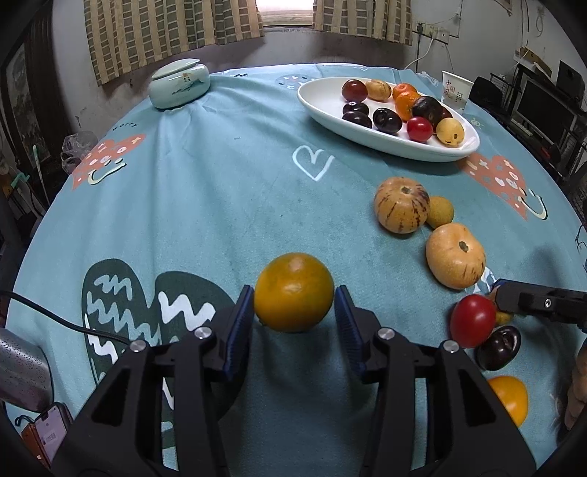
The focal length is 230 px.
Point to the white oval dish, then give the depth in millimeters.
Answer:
(367,135), 183 millimeters

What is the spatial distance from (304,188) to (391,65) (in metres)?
1.159

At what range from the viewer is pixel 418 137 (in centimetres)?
21.4

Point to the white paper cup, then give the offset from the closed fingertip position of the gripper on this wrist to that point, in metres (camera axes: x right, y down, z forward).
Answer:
(456, 88), offset (0.319, -0.315, 0.154)

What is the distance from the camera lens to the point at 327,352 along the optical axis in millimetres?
104

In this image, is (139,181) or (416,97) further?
(416,97)

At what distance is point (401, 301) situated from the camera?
121 mm

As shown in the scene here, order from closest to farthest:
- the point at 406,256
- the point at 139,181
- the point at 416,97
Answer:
1. the point at 406,256
2. the point at 139,181
3. the point at 416,97

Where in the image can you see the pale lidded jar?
[180,83]

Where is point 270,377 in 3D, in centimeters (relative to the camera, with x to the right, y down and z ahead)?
(-1.2, 7.3, 9.7)

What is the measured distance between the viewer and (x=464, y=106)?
0.314 m

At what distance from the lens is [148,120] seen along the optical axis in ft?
1.059

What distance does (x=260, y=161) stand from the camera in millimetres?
206

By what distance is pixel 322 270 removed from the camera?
0.346 feet

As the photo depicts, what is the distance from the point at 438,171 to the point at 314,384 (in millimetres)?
229

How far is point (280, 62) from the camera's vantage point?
83.4cm

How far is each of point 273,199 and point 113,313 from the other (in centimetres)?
14.9

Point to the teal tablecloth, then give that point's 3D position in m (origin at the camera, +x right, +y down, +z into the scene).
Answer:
(219,191), at (-0.062, -0.034, 0.182)

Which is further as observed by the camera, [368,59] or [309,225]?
[368,59]

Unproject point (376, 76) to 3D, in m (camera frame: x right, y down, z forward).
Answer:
(0.206, -0.386, 0.432)

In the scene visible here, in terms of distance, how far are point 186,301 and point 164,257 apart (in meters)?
0.041
